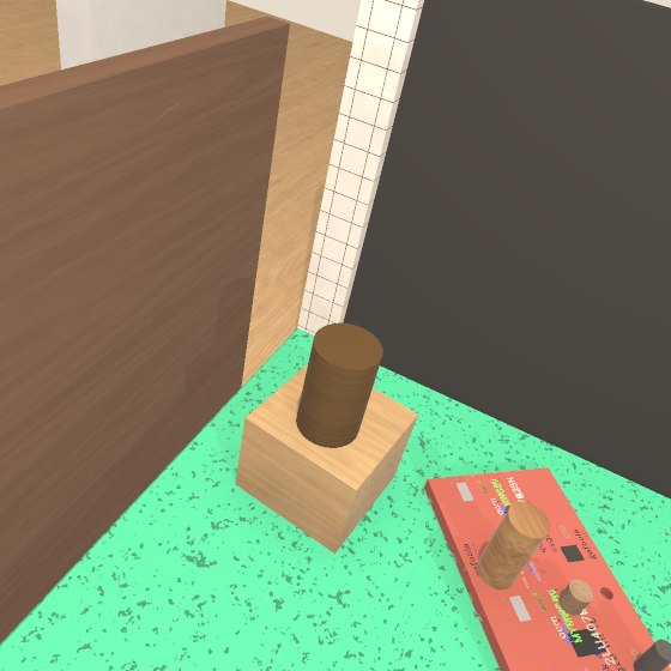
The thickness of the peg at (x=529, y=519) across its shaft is 27mm.
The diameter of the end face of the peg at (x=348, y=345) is 44mm.
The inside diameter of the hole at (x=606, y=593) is 9mm.
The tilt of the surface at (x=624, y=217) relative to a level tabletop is 90 degrees.
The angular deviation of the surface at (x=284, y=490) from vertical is 0 degrees.
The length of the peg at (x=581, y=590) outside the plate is 17mm.
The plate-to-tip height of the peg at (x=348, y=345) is 70mm.
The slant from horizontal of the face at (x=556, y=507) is 0 degrees.
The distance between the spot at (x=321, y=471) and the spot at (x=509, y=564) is 136mm.
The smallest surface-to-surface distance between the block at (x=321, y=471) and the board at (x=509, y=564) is 24mm.
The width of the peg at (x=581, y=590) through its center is 16mm.
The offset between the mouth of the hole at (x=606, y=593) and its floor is 8mm.
